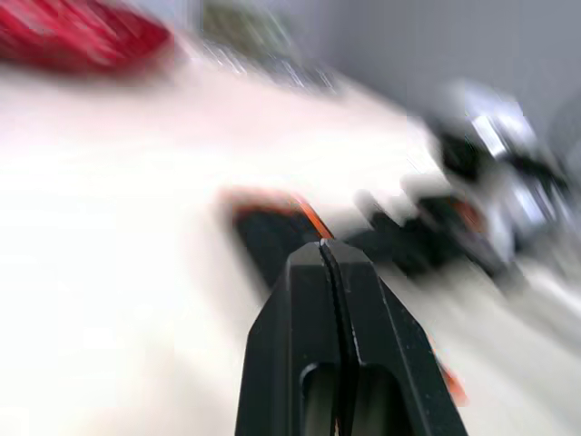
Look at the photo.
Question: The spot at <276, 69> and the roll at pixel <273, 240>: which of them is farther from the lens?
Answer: the spot at <276, 69>

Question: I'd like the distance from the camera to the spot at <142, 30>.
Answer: 40.8 centimeters

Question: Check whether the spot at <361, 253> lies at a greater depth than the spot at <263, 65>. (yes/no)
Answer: no

